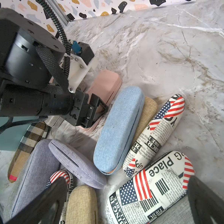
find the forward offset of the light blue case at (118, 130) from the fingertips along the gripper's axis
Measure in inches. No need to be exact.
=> 5 inches
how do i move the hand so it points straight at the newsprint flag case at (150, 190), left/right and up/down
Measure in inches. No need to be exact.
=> 1 inch right, then 4 inches down
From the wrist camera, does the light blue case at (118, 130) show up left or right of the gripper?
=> left
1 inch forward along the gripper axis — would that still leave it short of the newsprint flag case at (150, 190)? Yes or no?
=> yes
